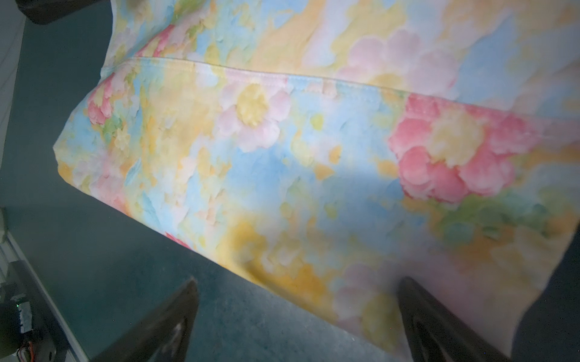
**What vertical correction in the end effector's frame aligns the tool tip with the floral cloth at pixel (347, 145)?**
up: 0.057 m

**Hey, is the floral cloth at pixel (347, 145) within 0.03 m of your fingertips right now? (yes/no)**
no

